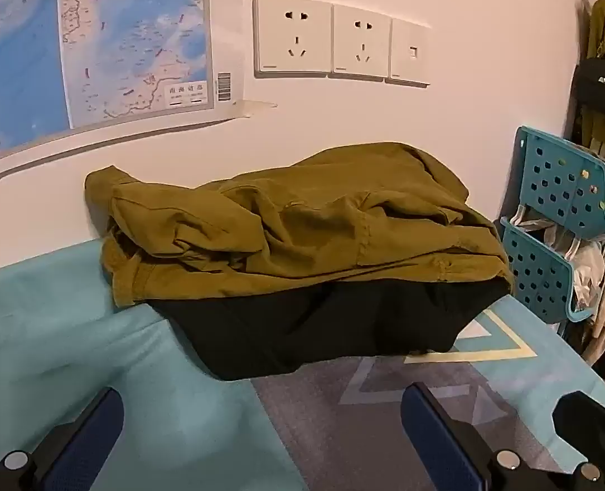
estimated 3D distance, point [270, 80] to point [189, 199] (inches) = 5.9
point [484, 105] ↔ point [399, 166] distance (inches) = 9.9
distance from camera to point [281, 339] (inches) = 8.2
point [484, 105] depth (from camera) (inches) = 18.3
